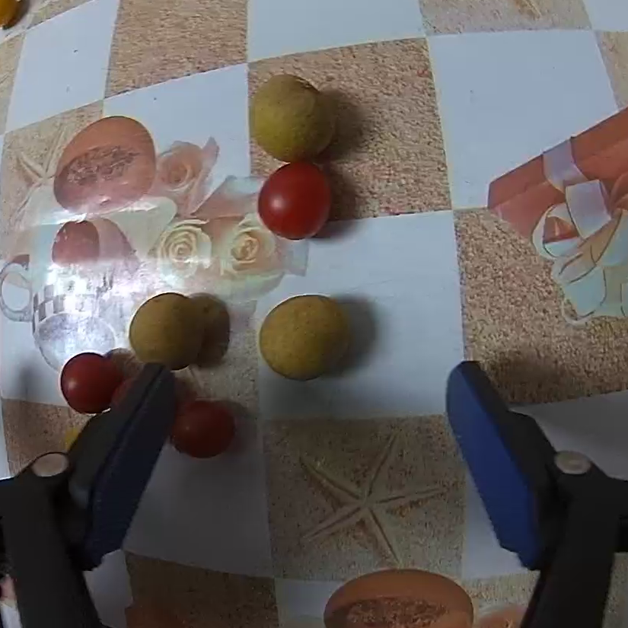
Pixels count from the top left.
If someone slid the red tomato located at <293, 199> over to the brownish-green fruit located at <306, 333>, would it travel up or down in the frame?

down

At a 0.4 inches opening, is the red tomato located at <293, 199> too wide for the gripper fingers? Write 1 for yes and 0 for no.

1

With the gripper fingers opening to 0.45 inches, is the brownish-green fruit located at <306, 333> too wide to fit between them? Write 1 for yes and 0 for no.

1

